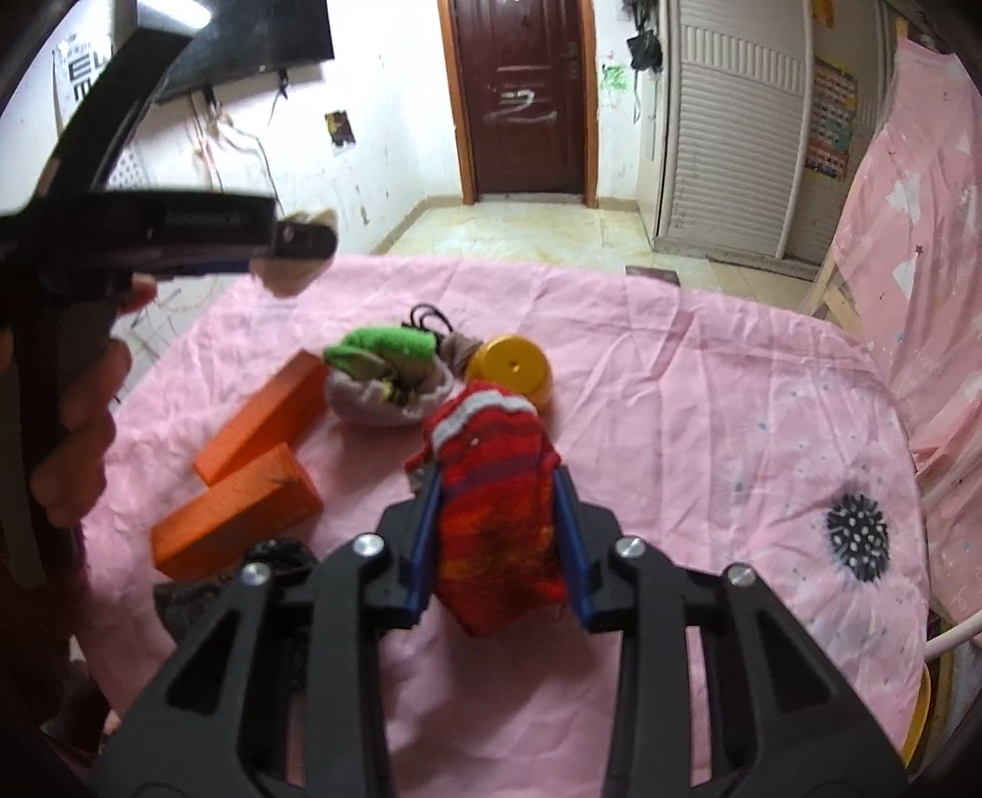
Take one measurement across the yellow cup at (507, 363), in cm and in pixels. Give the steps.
True size ~ 3.7 cm
Edges: (476, 350), (552, 384)
Size in the image = sqrt((552 - 476)**2 + (384 - 350)**2) = 83 px
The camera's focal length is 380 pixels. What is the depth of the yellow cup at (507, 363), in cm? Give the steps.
Distance = focal length * true size / size in the image = 380 * 3.7 / 83 = 16.9 cm
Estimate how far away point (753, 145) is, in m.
1.207
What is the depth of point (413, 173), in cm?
220.2
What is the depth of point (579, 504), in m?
0.097
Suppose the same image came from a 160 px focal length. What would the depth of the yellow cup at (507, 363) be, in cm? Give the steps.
Distance = focal length * true size / size in the image = 160 * 3.7 / 83 = 7.1 cm
